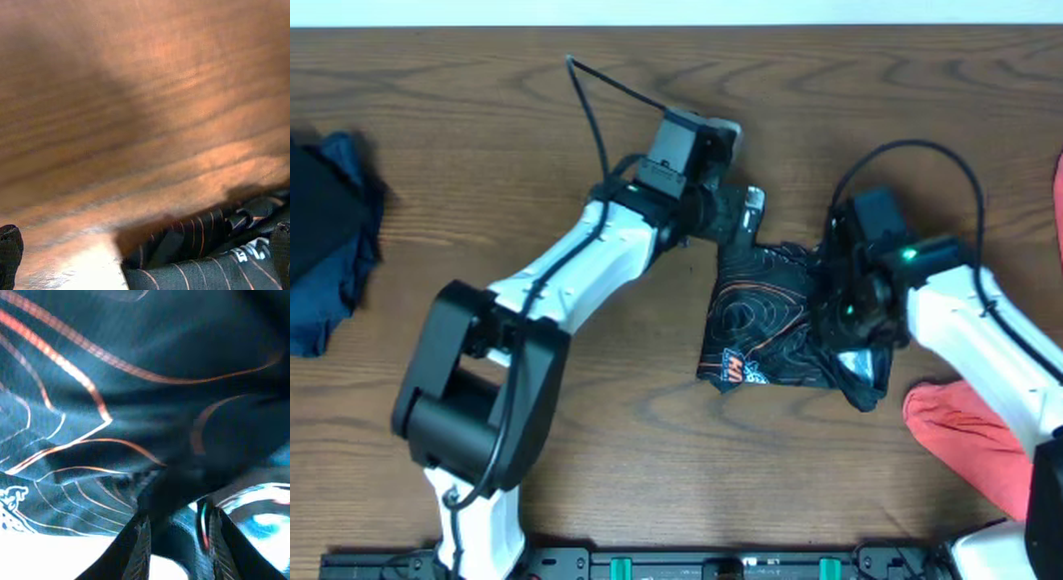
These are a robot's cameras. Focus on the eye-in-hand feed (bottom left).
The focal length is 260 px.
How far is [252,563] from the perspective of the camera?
0.182ft

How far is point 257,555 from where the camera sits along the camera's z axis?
0.059 meters

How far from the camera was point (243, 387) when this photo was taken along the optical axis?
4.00 inches

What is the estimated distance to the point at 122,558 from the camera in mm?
62
